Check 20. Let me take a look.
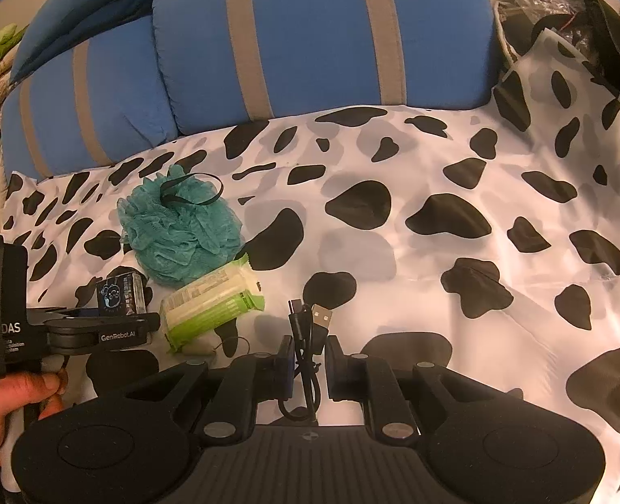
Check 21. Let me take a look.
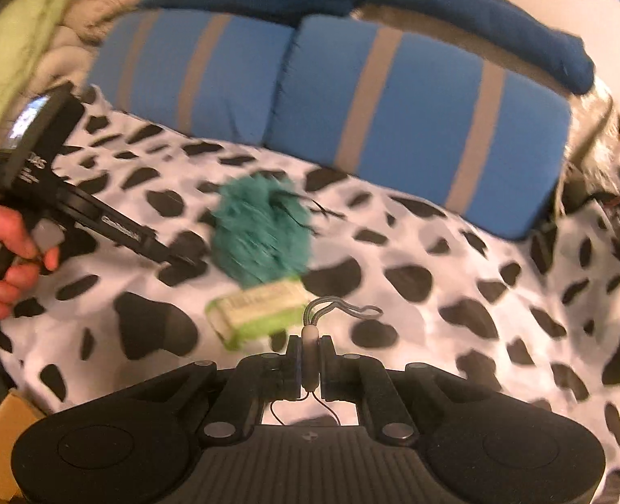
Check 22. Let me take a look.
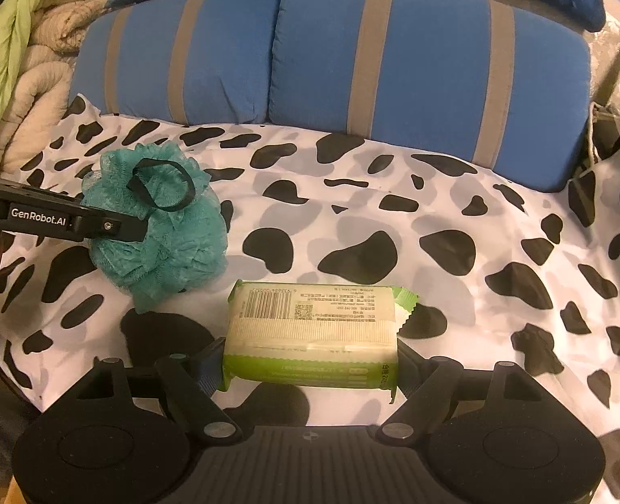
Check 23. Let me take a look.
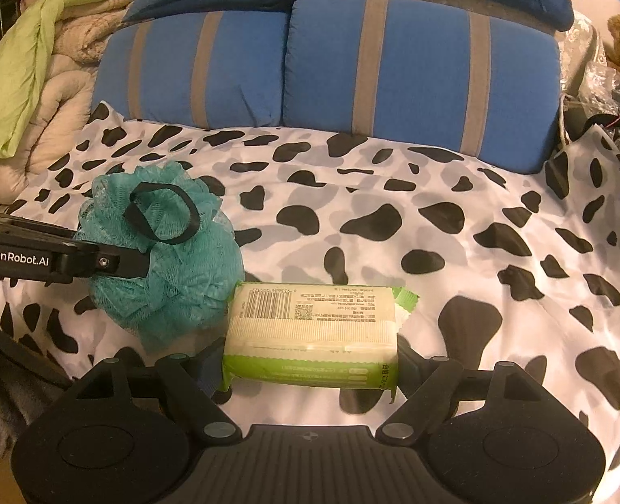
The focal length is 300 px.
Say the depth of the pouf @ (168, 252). Approx. 6.5 inches
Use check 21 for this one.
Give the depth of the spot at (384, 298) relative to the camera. Approx. 13.2 inches
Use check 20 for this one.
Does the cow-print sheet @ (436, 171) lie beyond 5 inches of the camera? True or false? True
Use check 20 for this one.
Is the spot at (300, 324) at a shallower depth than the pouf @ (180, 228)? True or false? True
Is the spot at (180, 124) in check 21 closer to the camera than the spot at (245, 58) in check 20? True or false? False
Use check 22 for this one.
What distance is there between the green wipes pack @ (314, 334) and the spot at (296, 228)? Approx. 9.4 inches
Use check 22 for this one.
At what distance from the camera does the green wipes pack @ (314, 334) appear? Approx. 4.8 inches
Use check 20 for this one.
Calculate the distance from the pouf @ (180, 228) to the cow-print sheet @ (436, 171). Approx. 10.7 inches
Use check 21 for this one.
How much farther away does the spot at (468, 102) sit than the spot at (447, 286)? Approx. 2.9 inches
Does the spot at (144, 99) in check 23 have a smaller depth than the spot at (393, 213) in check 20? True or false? False
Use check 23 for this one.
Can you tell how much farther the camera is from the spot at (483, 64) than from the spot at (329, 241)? Approx. 2.3 inches
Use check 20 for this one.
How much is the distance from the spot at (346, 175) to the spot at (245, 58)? Approx. 10.8 inches
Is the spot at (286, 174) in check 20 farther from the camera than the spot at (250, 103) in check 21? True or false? False
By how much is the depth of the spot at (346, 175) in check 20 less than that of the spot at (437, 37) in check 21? 5.7 inches
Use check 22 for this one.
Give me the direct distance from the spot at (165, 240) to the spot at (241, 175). Approx. 10.4 inches
